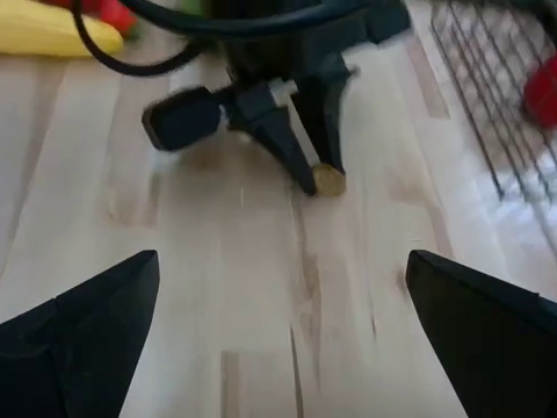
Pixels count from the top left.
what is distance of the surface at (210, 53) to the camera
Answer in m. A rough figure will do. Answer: About 0.35 metres.
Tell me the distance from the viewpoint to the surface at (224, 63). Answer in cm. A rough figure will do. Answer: About 34 centimetres.
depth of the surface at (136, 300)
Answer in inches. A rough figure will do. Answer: About 3 inches.
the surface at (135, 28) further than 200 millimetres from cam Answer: Yes.
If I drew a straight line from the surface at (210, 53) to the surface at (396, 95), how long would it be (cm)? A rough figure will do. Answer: About 18 centimetres.
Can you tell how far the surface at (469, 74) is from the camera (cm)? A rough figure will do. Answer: About 41 centimetres.
